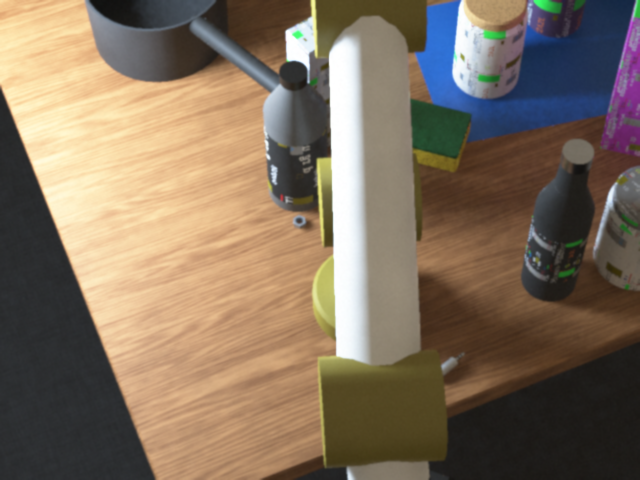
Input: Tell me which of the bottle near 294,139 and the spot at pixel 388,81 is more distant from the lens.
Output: bottle near 294,139
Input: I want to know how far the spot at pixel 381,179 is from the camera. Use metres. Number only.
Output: 1.15
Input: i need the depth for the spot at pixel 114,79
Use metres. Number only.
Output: 1.72
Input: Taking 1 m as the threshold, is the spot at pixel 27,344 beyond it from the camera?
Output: yes
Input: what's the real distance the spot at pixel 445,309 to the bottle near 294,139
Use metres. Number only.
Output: 0.25
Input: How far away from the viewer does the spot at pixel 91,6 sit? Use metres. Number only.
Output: 1.66
